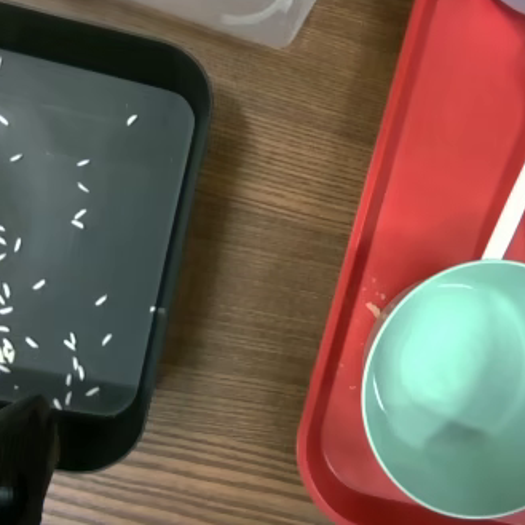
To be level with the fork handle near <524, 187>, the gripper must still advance 19.5 cm.
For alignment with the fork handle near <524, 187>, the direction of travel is right.
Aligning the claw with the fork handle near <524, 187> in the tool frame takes 11.7 cm right and 2.6 cm down.
